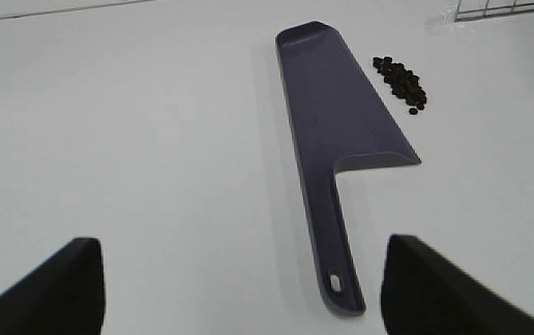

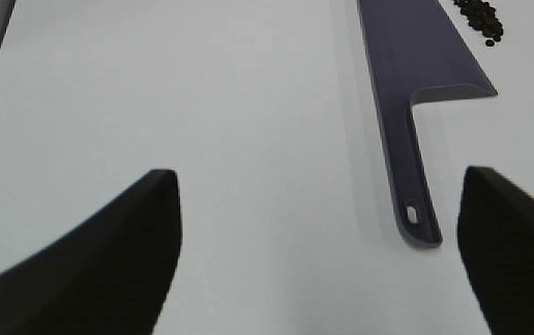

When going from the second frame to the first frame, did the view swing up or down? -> Up
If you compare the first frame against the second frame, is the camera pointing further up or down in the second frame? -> Down
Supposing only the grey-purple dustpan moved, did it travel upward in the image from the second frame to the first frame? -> No
